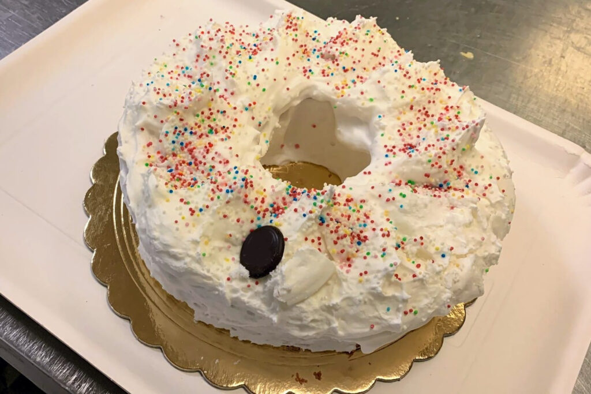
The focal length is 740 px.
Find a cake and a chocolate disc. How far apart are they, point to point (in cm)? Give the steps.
Cake: at (289, 229), depth ≈ 45.1 cm
Chocolate disc: at (262, 251), depth ≈ 43.9 cm
Difference across the image ≈ 2.0 cm
Depth difference = 45.1 − 43.9 = 1.2 cm
Distance = √(difference across the image² + depth difference²) = √(2.0² + 1.2²) = 2.3 cm
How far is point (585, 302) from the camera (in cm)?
54.6
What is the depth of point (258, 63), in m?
0.516
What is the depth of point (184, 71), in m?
0.508
